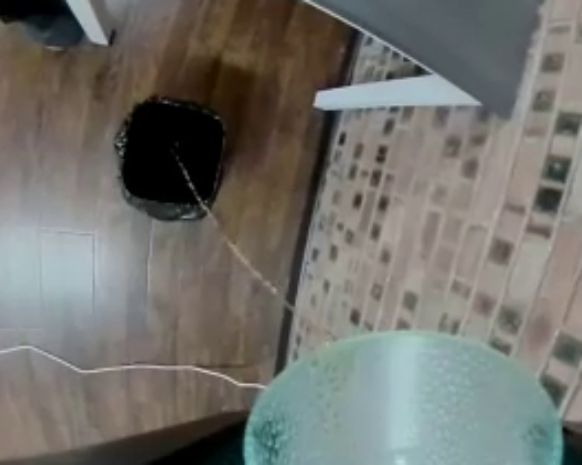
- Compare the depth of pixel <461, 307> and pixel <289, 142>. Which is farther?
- Pixel <289, 142>
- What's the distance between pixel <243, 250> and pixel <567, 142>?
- 1035 millimeters
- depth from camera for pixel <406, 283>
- 726 millimeters
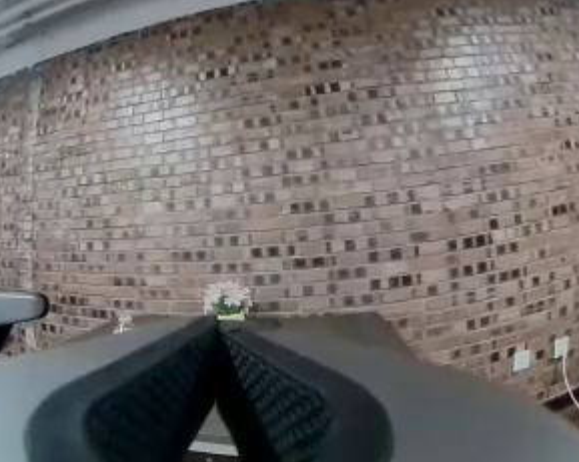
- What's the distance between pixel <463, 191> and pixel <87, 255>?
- 1860 millimeters
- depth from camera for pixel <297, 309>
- 1358 millimeters
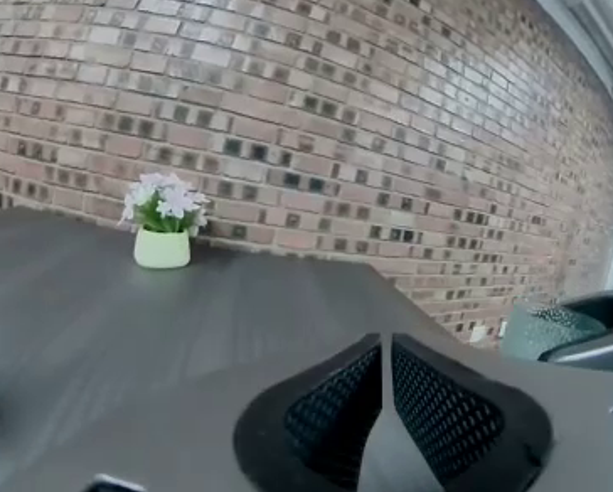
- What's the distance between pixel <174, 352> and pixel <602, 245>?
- 2941 millimeters
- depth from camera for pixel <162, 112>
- 657 millimeters
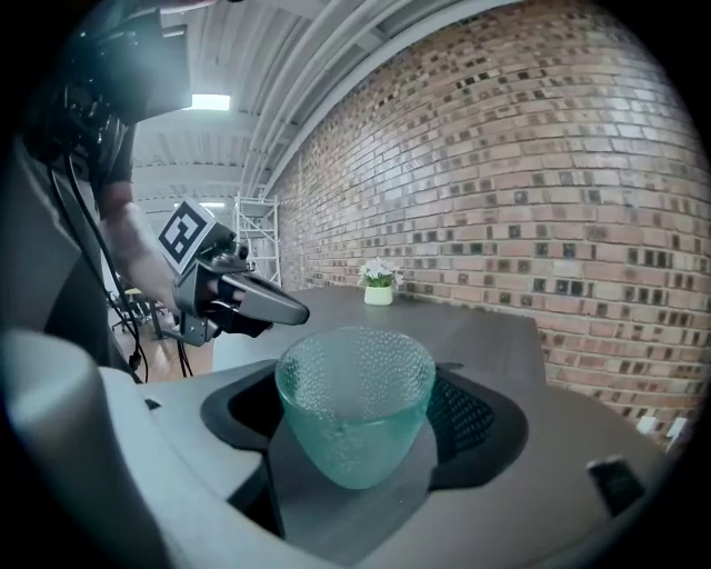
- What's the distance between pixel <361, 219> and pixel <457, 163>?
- 613 millimeters
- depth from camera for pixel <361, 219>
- 1016 millimeters
